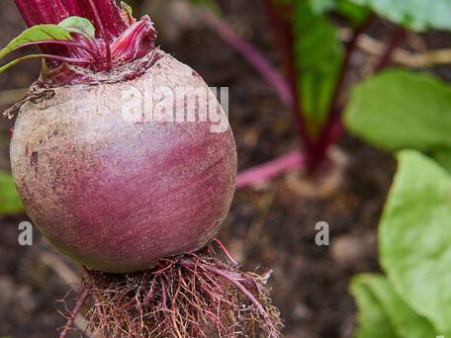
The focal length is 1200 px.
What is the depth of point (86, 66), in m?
0.38
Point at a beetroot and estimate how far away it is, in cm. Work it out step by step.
Position in the image: (127, 164)
Edges: (16, 174), (237, 153)
Span in pixels = sqrt((237 - 16)^2 + (174 - 153)^2) = 222 px
True span ≈ 6.9 cm
Distance from the camera = focal length * true span / span in pixels = 1200 * 6.9 / 222 = 37.3 cm
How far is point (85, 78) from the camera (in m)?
0.38
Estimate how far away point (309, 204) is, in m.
0.59
